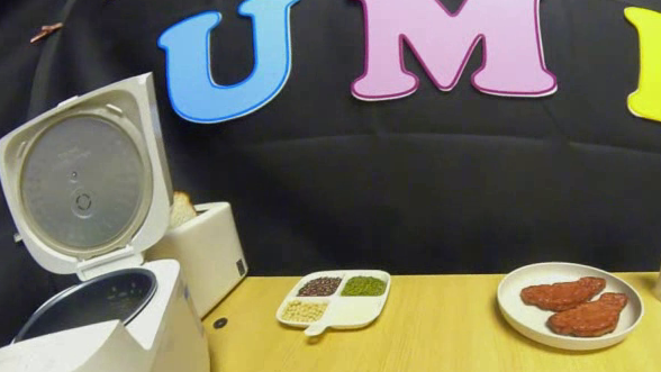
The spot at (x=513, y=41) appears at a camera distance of 54 centimeters.
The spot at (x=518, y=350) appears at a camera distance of 32 centimeters.
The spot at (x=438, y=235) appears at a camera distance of 63 centimeters.
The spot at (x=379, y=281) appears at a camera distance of 53 centimeters.
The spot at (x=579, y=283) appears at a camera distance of 40 centimeters.
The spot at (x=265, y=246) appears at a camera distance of 72 centimeters.
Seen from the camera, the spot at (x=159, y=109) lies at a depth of 71 centimeters.
